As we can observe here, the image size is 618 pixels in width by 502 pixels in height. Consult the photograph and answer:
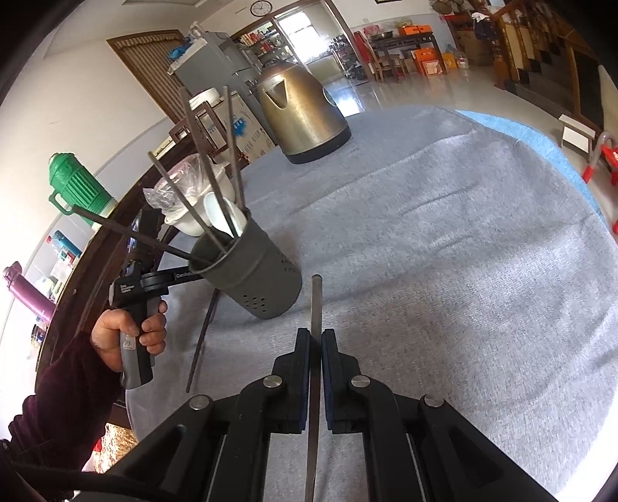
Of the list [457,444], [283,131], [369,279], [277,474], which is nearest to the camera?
[457,444]

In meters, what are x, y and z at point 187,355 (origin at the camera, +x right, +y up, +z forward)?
(-0.176, -0.118, 0.287)

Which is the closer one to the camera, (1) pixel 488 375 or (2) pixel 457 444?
(2) pixel 457 444

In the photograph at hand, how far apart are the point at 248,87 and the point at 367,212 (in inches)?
111.01

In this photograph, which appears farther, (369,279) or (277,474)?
(369,279)

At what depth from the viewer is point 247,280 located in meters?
0.20

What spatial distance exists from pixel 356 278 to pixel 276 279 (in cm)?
7.9

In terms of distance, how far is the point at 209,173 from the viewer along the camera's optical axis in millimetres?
170

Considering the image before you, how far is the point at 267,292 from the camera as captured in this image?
222 mm

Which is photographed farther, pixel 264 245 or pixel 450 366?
pixel 264 245

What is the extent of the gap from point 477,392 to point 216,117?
5.565 feet

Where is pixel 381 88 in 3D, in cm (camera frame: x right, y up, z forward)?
(97.7, 263.4, 255.2)

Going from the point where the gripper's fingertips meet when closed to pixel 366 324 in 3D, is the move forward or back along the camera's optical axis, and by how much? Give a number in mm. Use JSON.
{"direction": "forward", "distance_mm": 72}

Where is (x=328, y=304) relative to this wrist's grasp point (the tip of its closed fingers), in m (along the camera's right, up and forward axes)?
(0.014, 0.004, 0.103)

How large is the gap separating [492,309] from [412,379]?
8.7 centimetres

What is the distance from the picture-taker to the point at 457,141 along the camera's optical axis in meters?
0.28

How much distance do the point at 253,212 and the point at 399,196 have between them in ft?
0.87

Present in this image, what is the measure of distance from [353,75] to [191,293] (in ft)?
15.71

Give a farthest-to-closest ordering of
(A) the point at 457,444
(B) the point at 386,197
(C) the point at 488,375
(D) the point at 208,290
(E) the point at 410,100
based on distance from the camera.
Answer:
(E) the point at 410,100 > (D) the point at 208,290 > (B) the point at 386,197 > (C) the point at 488,375 > (A) the point at 457,444

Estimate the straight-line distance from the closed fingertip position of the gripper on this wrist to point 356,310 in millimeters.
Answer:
93

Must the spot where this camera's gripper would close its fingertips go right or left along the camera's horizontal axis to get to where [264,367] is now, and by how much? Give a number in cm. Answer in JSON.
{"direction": "left", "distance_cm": 5.0}

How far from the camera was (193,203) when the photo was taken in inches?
15.63

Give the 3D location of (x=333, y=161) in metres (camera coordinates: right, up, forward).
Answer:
(0.039, 0.203, 0.402)

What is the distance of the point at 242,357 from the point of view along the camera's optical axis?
0.24 m

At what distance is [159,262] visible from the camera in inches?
22.40

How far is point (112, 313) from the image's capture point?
0.19 metres

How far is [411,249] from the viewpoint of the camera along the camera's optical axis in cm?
22.3
